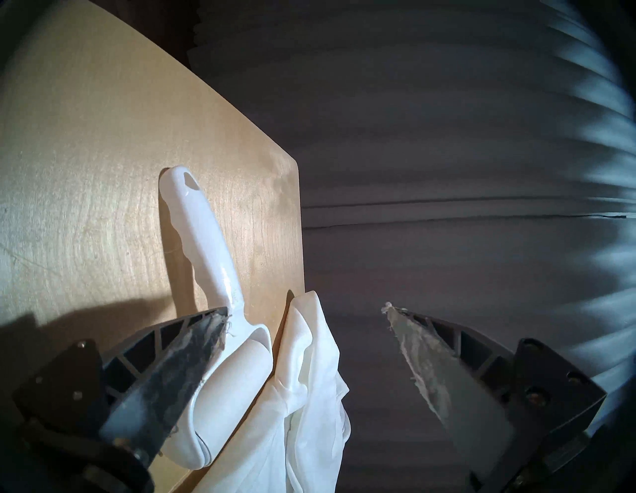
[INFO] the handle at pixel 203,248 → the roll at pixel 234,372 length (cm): 10
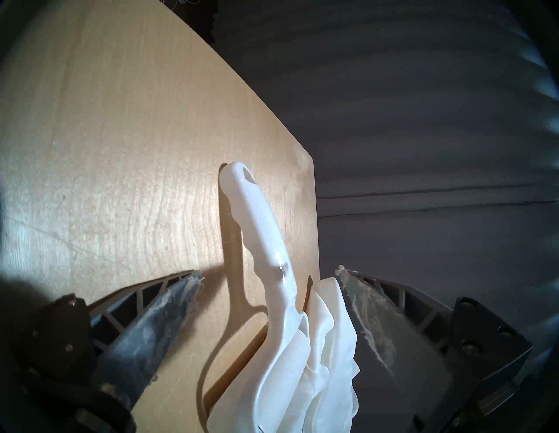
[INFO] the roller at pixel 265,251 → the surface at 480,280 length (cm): 111
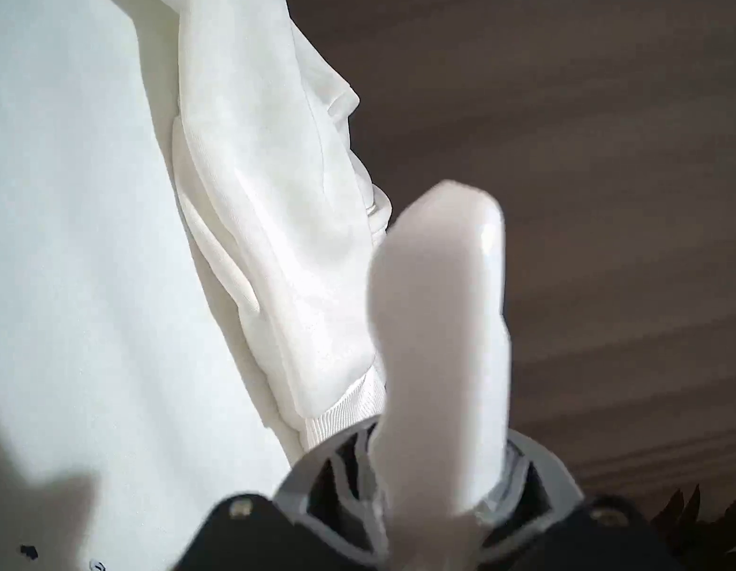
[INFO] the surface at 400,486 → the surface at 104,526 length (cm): 13
